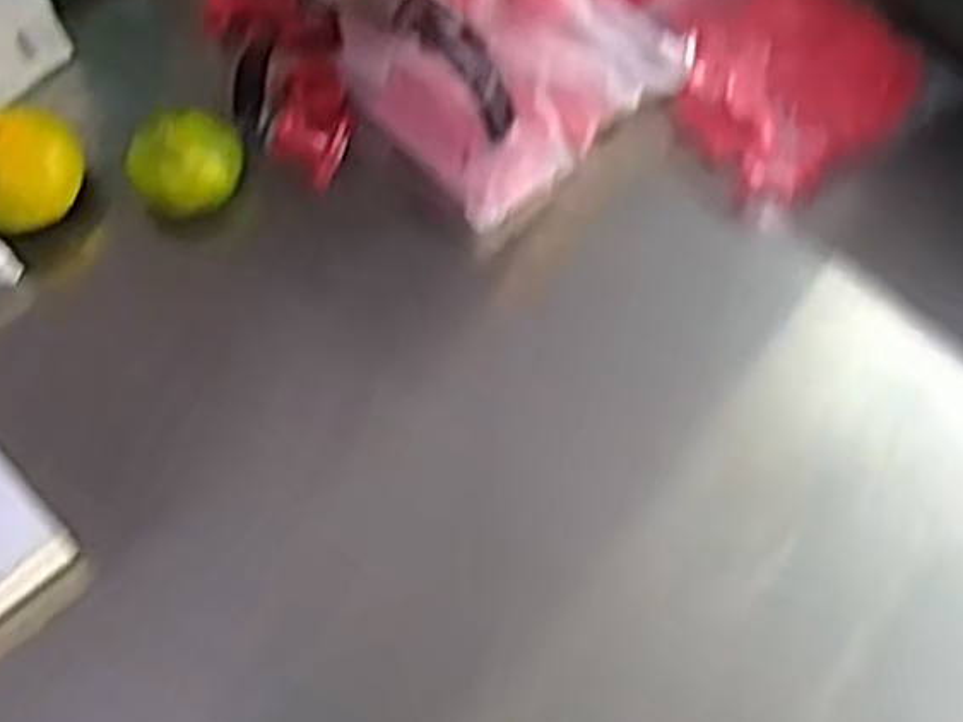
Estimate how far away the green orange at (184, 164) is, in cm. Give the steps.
Edges: (122, 164), (246, 164)
True span ~ 6.1 cm
Apparent span = 246 - 122 = 124 px
Focal length ~ 1350 px
Depth = focal length * true span / apparent span = 1350 * 6.1 / 124 = 66.4 cm
